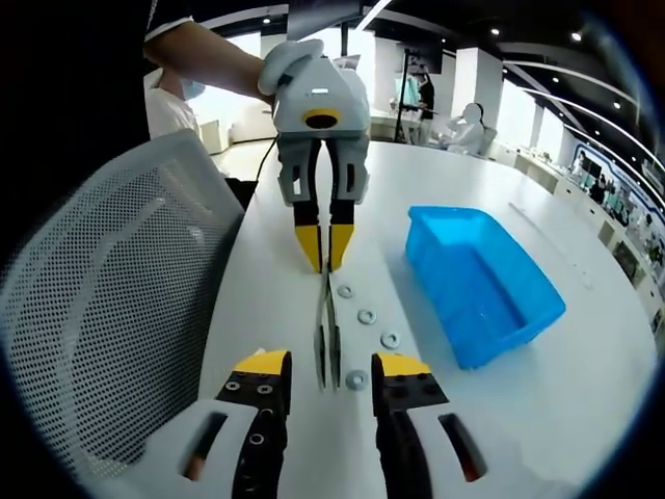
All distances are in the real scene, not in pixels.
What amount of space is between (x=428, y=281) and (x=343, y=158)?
0.137 meters

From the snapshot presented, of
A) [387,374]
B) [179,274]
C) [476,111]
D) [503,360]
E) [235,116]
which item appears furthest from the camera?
[235,116]

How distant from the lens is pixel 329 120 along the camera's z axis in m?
0.135

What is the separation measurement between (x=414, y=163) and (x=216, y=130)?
385.9cm

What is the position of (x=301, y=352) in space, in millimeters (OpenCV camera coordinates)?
(-25, 74, 151)

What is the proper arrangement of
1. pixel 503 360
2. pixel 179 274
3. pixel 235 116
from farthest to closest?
pixel 235 116, pixel 179 274, pixel 503 360

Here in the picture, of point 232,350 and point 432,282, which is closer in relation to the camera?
point 232,350

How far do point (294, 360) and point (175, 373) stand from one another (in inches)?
4.35

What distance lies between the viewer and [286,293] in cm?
19.4

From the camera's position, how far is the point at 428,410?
0.055 m

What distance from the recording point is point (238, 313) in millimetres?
174

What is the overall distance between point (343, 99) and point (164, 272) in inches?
8.31

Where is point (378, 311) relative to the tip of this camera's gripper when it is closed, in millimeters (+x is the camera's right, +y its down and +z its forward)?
(33, -12, 57)

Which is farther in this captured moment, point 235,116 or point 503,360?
point 235,116

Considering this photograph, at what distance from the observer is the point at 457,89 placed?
108.54 inches

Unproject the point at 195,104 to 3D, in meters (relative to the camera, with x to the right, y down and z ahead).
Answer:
(-2.633, -2.829, 2.797)

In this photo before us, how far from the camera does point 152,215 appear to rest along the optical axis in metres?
0.162

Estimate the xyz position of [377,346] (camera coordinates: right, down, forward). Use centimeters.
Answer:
(3.3, 7.1, 15.7)

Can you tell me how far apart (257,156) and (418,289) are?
339.5cm

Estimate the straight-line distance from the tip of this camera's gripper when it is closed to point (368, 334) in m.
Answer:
0.046

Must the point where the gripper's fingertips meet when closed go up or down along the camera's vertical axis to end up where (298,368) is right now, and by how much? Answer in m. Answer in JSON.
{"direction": "down", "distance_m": 0.020}

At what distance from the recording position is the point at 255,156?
9.822 ft

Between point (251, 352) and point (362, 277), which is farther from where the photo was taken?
point (362, 277)

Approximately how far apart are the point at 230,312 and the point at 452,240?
0.850 feet

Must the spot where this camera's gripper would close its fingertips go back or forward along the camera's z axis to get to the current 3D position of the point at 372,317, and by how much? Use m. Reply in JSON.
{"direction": "forward", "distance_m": 0.052}

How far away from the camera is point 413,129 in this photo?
1999 millimetres

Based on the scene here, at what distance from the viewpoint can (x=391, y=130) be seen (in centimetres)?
217.5
